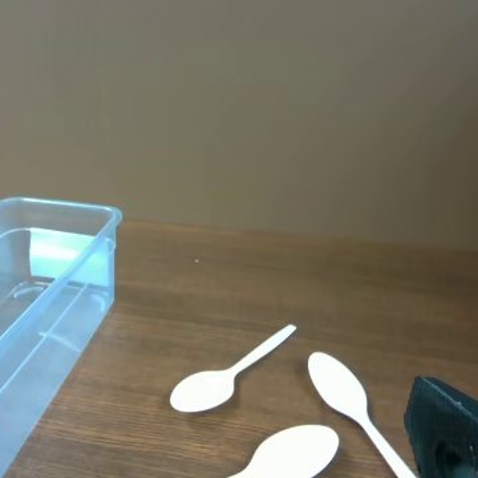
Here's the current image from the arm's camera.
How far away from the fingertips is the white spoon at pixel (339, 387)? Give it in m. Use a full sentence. The Euclidean distance from the gripper fingertips to the white spoon at pixel (339, 387) is 0.289 m.
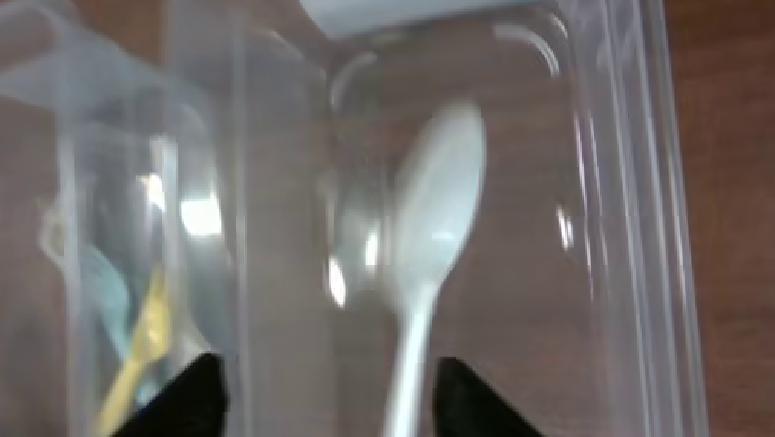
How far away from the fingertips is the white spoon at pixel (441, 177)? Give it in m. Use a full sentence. The Euclidean distance from the gripper fingertips to the white spoon at pixel (441, 177) is 0.141 m.
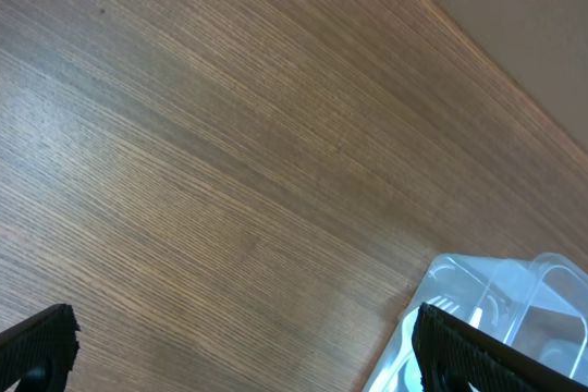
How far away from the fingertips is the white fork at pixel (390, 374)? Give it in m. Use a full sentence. The Euclidean distance from the gripper fingertips to the white fork at pixel (390, 374) is 0.284 m.
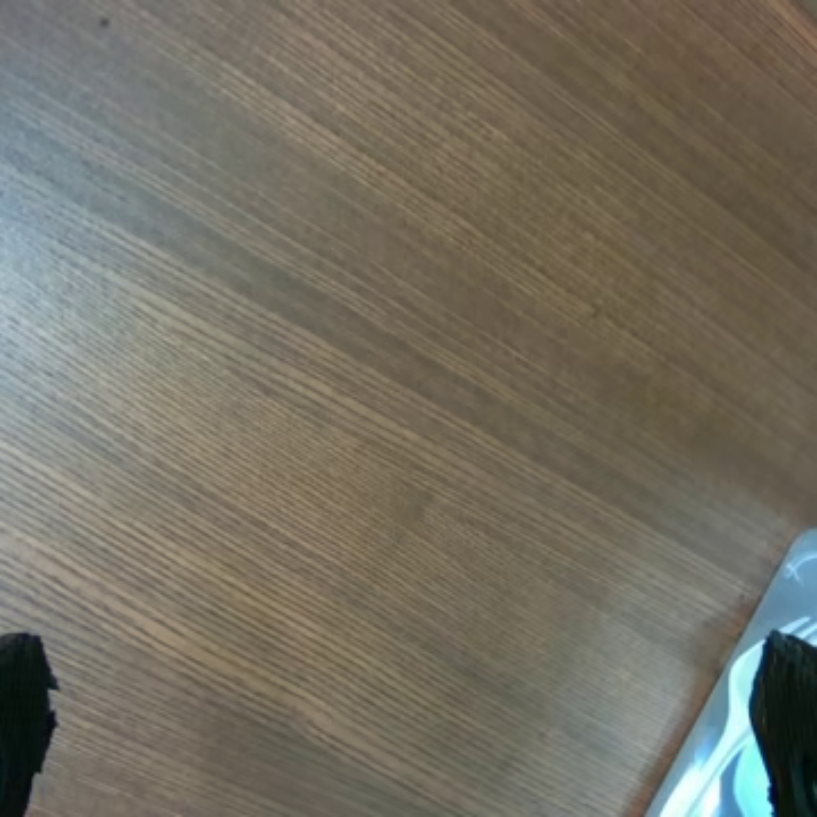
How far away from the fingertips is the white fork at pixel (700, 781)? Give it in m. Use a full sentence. The Euclidean distance from the gripper fingertips to the white fork at pixel (700, 781) is 0.284 m.
